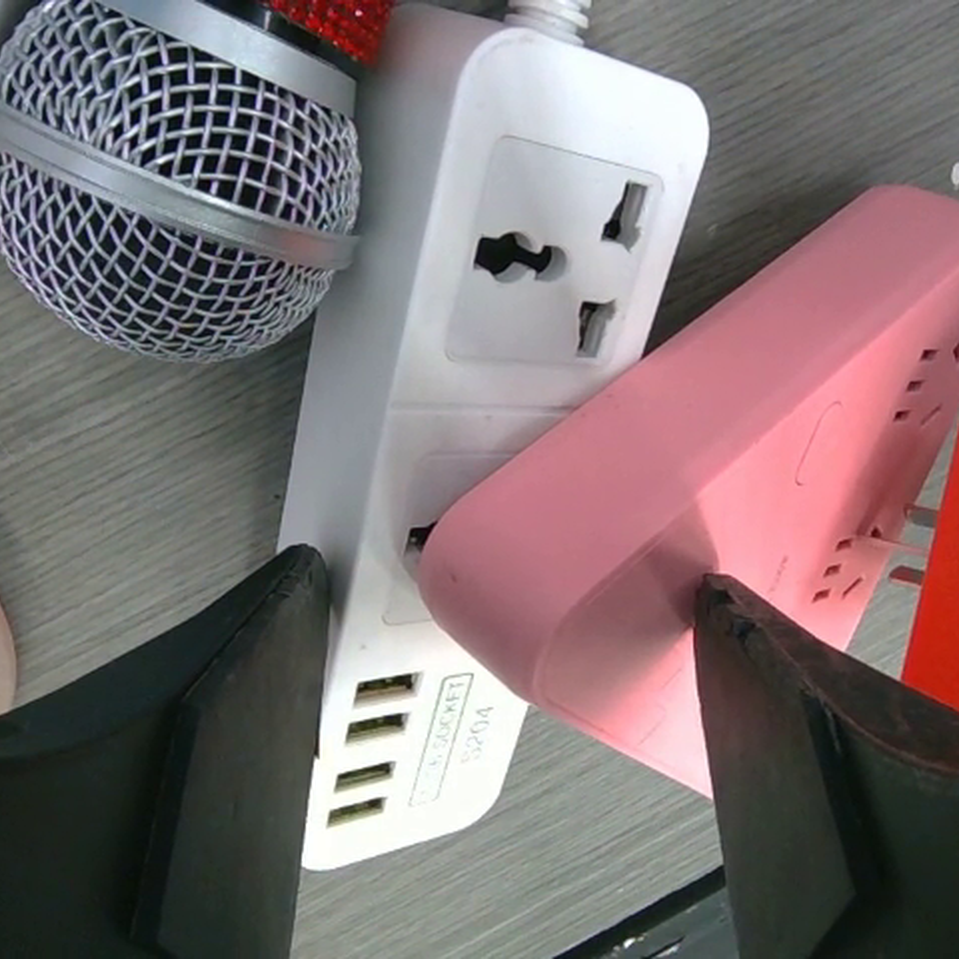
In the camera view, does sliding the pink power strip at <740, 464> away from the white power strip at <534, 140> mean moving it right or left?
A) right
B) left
A) right
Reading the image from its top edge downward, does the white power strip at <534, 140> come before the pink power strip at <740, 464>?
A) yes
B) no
A) yes
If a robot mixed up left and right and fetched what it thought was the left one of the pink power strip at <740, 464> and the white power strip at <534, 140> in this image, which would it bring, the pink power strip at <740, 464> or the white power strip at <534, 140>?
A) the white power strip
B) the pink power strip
B) the pink power strip
